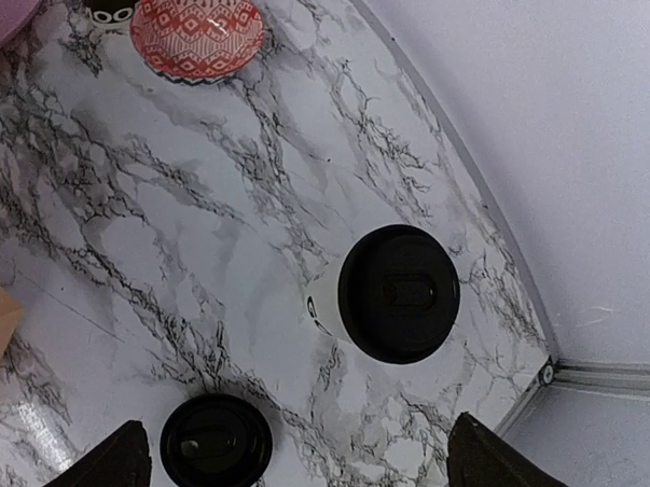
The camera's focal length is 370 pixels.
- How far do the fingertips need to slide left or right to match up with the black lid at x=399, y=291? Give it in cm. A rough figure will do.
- Estimate: 6 cm to the right.
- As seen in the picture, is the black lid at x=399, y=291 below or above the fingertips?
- In the picture, the black lid at x=399, y=291 is above the fingertips.
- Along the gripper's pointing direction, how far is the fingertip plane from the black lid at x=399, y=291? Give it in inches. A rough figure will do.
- About 5 in, forward only.
